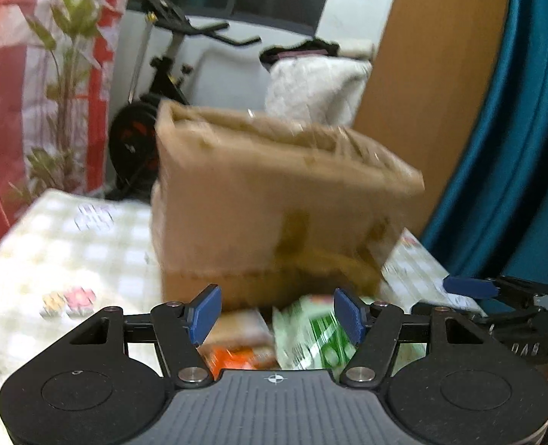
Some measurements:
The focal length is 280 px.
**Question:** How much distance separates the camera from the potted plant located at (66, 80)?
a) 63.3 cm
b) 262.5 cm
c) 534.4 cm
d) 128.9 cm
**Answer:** a

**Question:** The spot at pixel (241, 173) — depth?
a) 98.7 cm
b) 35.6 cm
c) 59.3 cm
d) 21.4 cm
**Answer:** d

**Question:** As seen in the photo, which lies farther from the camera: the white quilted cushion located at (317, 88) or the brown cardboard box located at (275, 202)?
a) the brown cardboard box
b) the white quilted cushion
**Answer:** b

